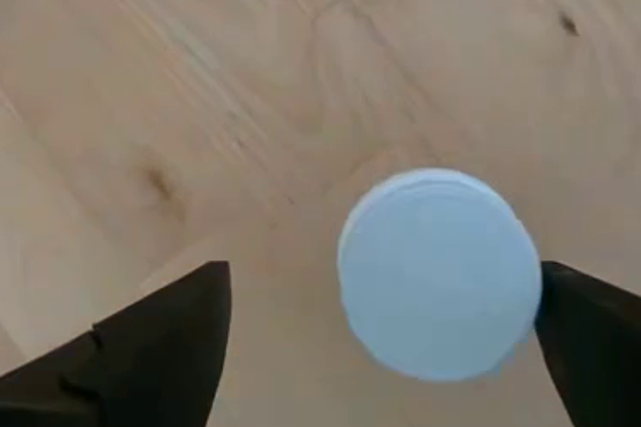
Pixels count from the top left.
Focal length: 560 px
[request] Camera-to-pill bottle range in inches? Number only.
[reply] 4
[request] The pill bottle less wide than 3 in?
[reply] Yes.
